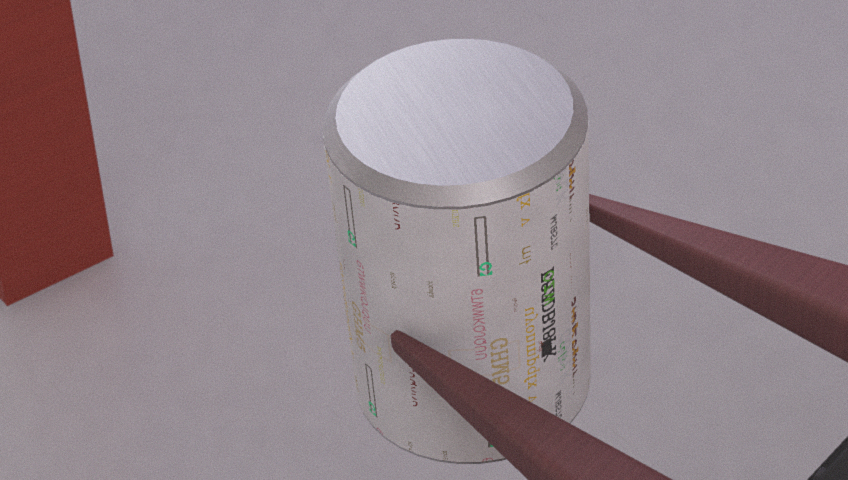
* **est. distance the spot at column 253, row 453 to the can at column 462, row 233:** 174 centimetres.
* **closer one (the can at column 462, row 233, the spot at column 629, row 341):** The can at column 462, row 233.
* **range to the spot at column 693, row 268:** 55 centimetres.
* **the spot at column 121, row 365 or the spot at column 497, row 117 nearer camera:** The spot at column 497, row 117.
* **the spot at column 47, row 125 range from camera:** 229 centimetres.
* **the spot at column 253, row 453 observed depth:** 221 centimetres.
